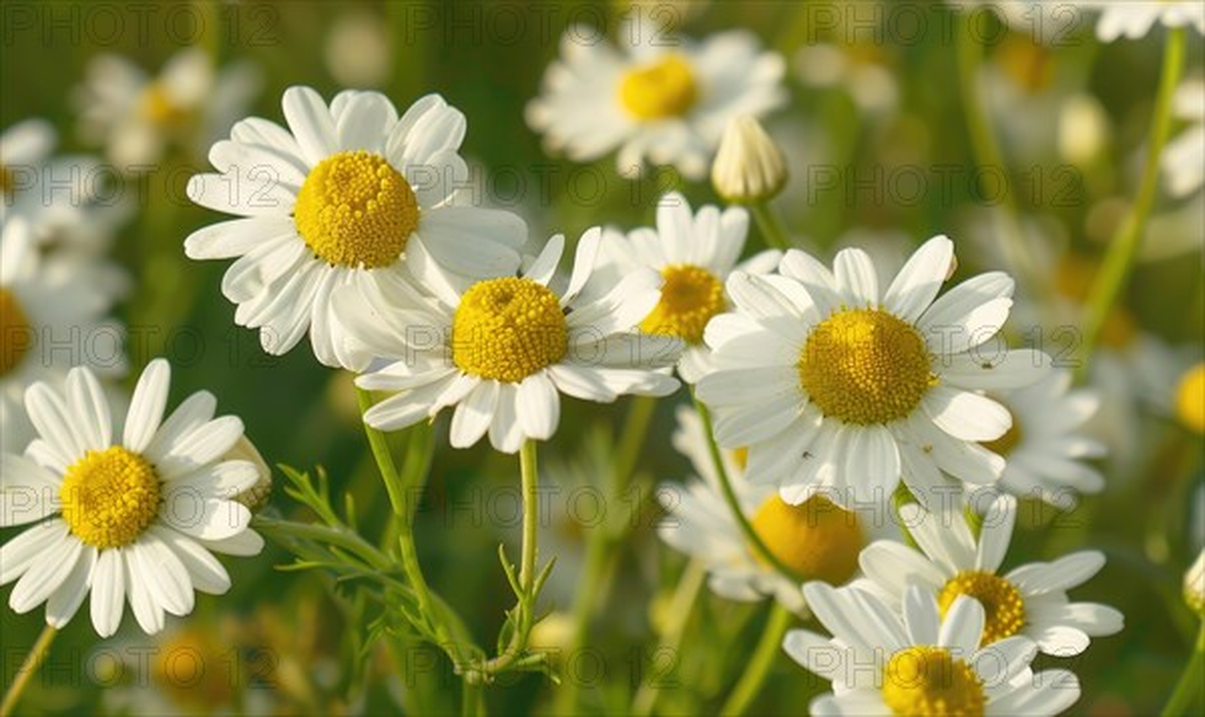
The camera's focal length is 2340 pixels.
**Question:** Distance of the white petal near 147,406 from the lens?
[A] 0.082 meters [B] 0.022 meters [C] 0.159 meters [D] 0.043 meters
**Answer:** C

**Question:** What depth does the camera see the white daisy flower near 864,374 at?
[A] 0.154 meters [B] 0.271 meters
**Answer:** A

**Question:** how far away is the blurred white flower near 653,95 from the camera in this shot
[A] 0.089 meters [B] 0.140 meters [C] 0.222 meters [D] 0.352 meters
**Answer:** C

